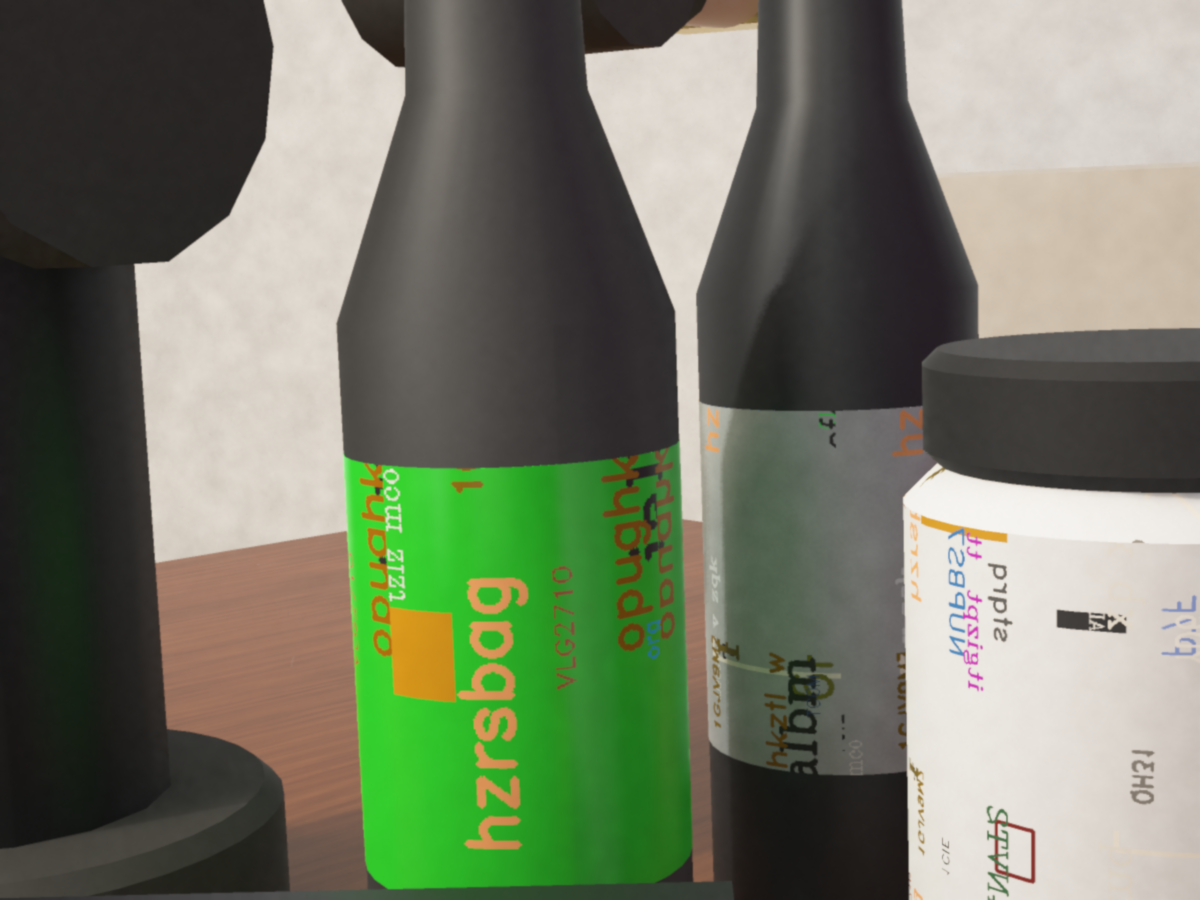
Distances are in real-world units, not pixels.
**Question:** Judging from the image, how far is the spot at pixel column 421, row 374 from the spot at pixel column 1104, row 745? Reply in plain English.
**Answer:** Looks like 13 centimetres.

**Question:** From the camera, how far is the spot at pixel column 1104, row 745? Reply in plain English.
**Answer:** I'd estimate 20 centimetres.

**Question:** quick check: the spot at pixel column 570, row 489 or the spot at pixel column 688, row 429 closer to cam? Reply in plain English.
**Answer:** The spot at pixel column 570, row 489, by the look of it.

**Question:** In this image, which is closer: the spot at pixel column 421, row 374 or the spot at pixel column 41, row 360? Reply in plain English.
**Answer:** Going with the spot at pixel column 421, row 374.

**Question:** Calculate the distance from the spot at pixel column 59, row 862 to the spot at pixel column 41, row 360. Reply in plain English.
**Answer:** The distance is about 10 centimetres.

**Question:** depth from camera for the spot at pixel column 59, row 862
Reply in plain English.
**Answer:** The depth is 34 centimetres.

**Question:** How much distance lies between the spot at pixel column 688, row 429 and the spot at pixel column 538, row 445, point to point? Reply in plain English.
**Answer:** I'd say 225 centimetres.

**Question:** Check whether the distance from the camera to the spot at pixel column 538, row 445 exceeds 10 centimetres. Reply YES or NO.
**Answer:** YES

